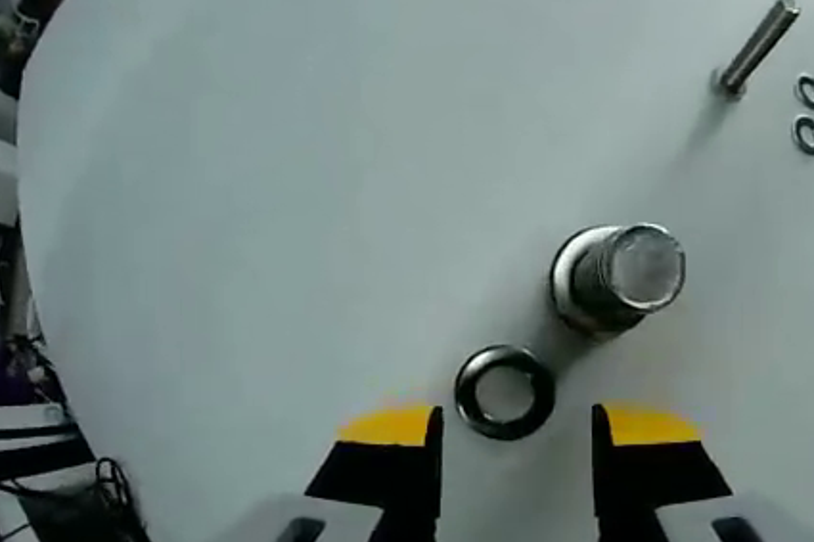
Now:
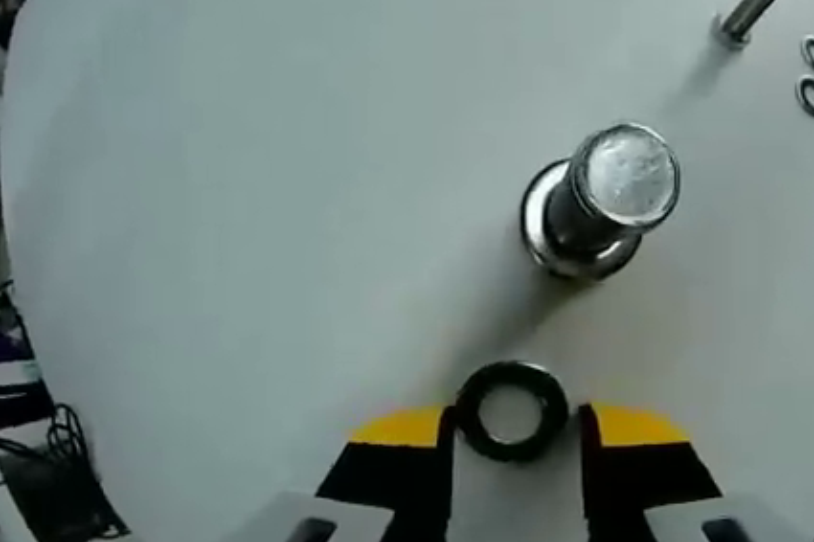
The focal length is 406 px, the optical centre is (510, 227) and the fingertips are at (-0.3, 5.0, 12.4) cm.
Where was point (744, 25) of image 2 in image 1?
[739, 79]
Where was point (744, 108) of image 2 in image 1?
[742, 155]
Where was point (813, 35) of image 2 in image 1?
[805, 73]
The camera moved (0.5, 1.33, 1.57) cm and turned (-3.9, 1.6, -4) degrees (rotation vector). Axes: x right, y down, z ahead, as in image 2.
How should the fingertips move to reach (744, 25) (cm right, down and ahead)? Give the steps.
In image 1: (739, 79)
Lens distortion: too large to triangulate
Depth by eye ~ 12.9 cm
Right of the camera ~ 9.4 cm
Down from the camera ~ -8.1 cm
From the fingertips = (right, down, depth) - fingertips = (9.4, -8.1, 12.9) - (-0.3, 5.0, 12.4) = (9.7, -13.1, 0.5) cm
If I closed now, would that point be between the fingertips? no
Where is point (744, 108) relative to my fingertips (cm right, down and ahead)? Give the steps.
In image 1: (742, 155)
Lens distortion: too large to triangulate
Depth by eye ~ 13.6 cm
Right of the camera ~ 9.2 cm
Down from the camera ~ -4.7 cm
From the fingertips = (right, down, depth) - fingertips = (9.2, -4.7, 13.6) - (-0.3, 5.0, 12.4) = (9.5, -9.7, 1.2) cm
If I closed now, would that point be between the fingertips? no
